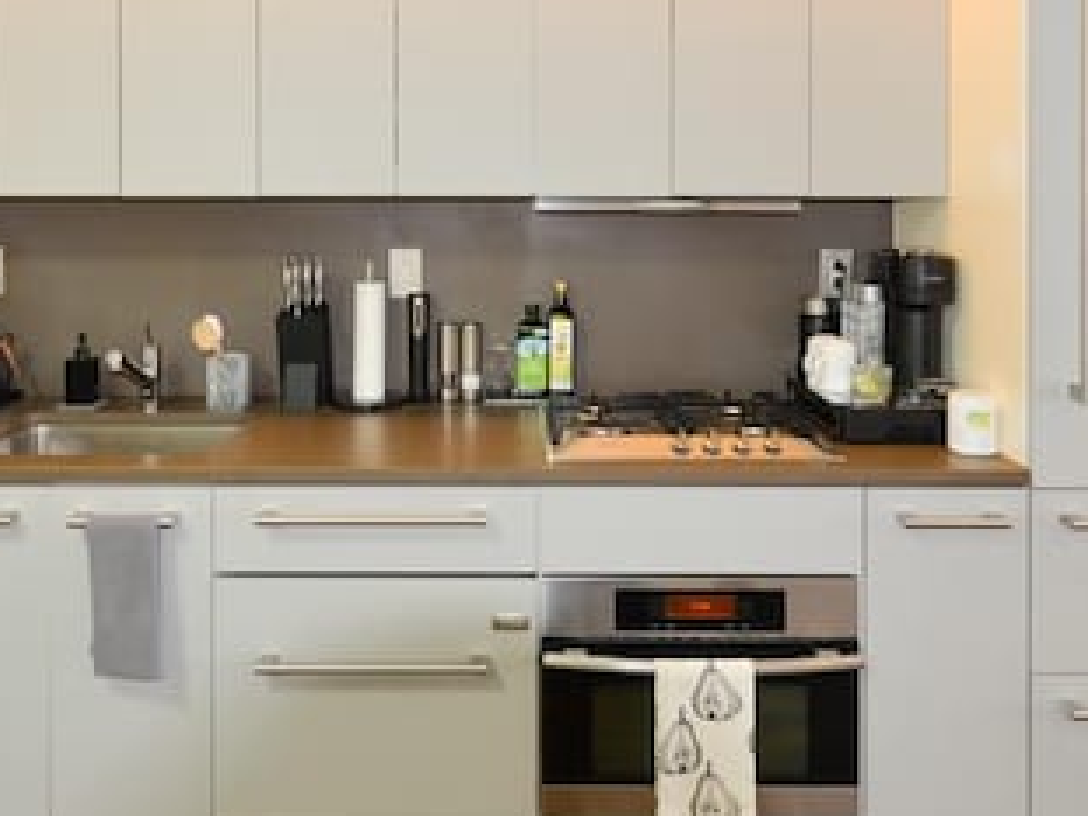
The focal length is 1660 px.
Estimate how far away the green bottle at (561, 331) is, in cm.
365.4
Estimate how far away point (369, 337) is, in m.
3.58
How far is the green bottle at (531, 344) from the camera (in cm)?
366.6
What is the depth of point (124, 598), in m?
2.89
